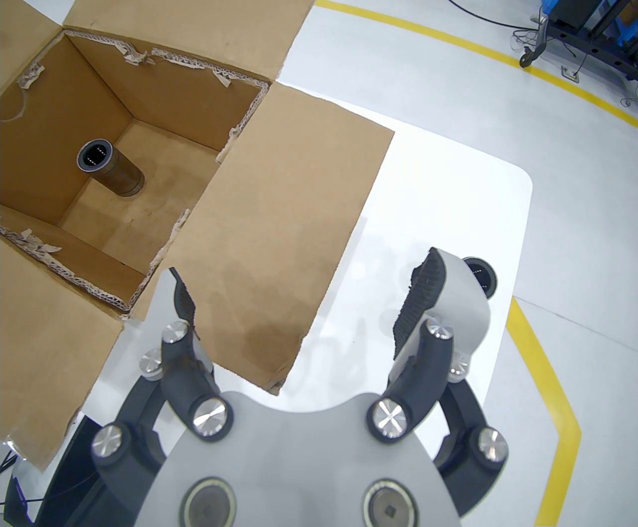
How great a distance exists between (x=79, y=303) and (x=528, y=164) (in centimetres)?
161.3

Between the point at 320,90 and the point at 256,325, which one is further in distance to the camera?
the point at 320,90

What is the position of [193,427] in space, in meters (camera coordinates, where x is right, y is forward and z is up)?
(-0.028, 0.055, -0.042)

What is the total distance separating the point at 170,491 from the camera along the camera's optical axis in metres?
0.047

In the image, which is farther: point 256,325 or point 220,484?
point 256,325

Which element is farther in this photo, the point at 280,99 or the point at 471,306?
the point at 280,99

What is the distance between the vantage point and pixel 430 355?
2.80 inches

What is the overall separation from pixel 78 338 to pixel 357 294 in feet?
0.924

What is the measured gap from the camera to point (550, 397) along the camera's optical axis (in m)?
0.790

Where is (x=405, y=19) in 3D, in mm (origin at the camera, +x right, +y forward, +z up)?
(619, 1388, 1481)

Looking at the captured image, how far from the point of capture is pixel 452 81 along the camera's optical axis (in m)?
1.232

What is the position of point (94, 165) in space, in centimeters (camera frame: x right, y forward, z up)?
(-27.3, 29.0, 11.2)

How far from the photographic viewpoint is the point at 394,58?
128.3 cm

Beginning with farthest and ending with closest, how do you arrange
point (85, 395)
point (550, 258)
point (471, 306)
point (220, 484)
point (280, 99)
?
point (550, 258) > point (280, 99) > point (85, 395) > point (471, 306) > point (220, 484)

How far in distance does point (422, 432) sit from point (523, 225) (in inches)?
13.03

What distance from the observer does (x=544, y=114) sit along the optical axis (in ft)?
3.846

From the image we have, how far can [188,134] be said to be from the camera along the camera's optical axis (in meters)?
0.366

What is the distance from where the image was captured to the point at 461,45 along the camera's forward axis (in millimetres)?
1320

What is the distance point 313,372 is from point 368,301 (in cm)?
11.7

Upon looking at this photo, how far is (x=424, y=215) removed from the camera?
0.352 metres

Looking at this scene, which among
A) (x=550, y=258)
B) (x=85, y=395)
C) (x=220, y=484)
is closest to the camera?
(x=220, y=484)

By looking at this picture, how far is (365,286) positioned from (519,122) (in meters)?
1.516

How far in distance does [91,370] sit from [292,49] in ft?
5.569
